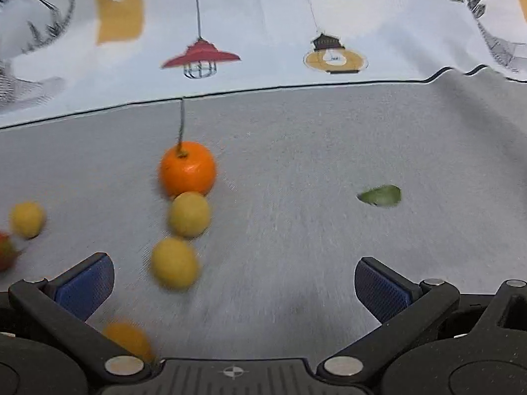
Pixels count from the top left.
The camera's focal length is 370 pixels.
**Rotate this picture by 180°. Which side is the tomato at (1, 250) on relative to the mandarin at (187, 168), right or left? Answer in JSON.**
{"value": "right"}

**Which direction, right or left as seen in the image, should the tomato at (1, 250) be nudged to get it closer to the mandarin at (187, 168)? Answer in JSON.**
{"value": "right"}

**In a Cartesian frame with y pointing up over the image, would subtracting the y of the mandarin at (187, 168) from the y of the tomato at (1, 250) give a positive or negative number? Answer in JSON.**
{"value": "negative"}

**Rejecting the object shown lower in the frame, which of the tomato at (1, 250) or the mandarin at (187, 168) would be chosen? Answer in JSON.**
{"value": "the mandarin"}

